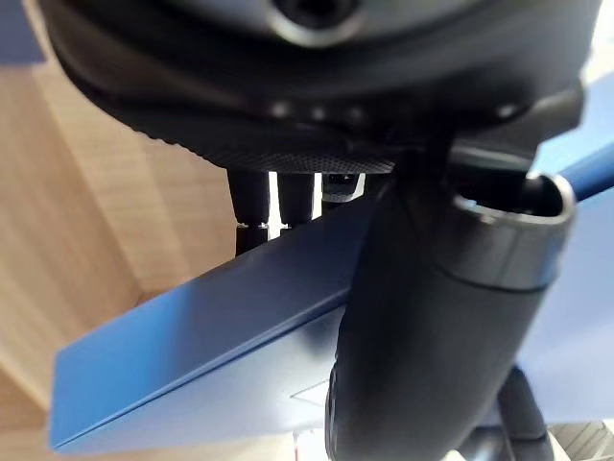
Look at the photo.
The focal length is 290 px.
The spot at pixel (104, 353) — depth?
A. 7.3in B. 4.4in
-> B.
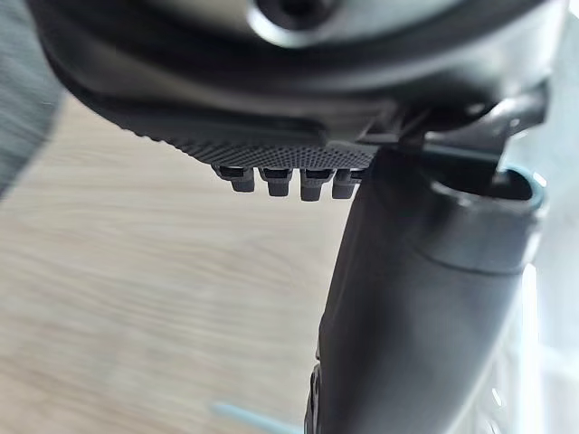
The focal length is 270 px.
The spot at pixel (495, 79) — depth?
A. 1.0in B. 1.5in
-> B.
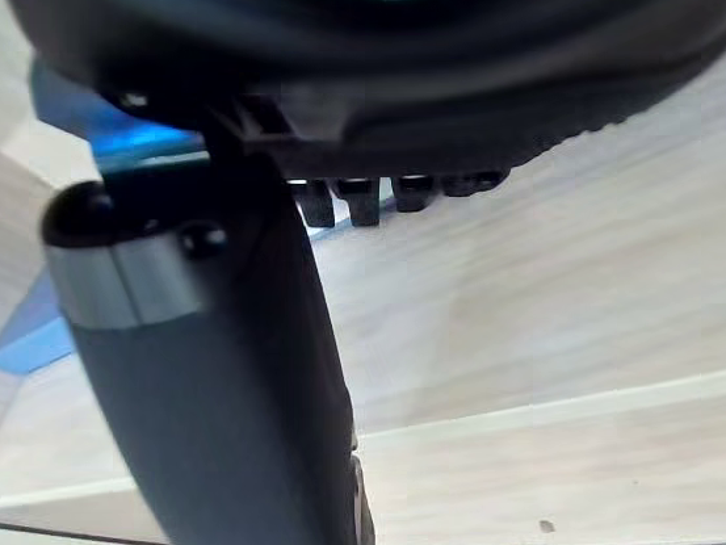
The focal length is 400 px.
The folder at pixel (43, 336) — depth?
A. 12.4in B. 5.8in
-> A.
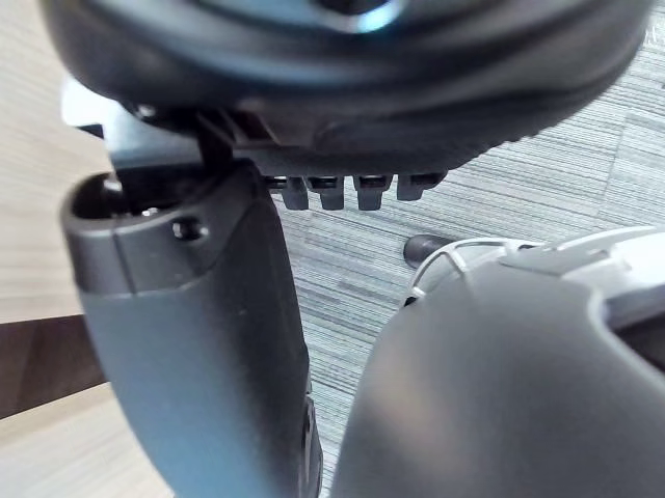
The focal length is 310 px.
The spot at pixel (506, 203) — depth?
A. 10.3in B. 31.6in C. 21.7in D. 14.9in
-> C.
